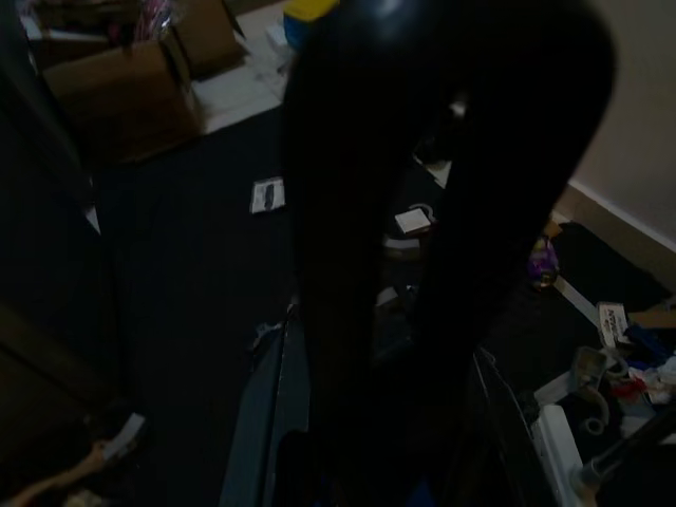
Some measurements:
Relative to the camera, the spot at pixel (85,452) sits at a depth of 80.3 cm.
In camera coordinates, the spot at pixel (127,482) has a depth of 76.2 cm.
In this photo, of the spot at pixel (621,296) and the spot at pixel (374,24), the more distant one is the spot at pixel (621,296).
